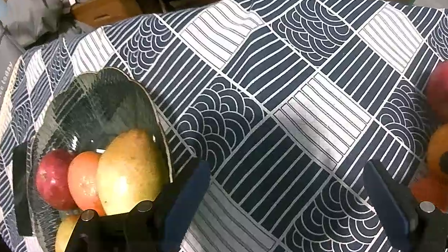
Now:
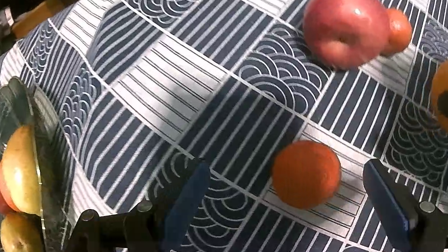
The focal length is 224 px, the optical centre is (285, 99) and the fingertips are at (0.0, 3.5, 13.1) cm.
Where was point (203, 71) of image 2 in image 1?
[353, 113]
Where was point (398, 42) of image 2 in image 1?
out of view
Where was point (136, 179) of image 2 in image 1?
[294, 202]
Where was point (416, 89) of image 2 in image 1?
out of view
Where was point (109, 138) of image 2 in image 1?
[269, 164]
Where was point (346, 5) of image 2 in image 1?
out of view
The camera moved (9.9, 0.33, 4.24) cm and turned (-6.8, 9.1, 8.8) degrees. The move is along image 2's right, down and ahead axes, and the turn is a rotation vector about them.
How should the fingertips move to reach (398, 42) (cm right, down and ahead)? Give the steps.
Same point in image 1: out of view, so can't triangulate
Estimated depth: about 18.5 cm
Right of the camera: about 10.6 cm
Down from the camera: about -5.3 cm
Offset = (right, down, depth) - fingertips = (10.6, -5.3, 18.5) - (0.0, 3.5, 13.1) = (10.6, -8.8, 5.4) cm
Between the fingers? no
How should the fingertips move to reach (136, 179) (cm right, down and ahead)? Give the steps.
Same point in image 1: (294, 202)
Lens distortion: too large to triangulate
Estimated depth: about 12.8 cm
Right of the camera: about -10.8 cm
Down from the camera: about 5.8 cm
Offset = (right, down, depth) - fingertips = (-10.8, 5.8, 12.8) - (0.0, 3.5, 13.1) = (-10.8, 2.3, -0.3) cm
Between the fingers? no
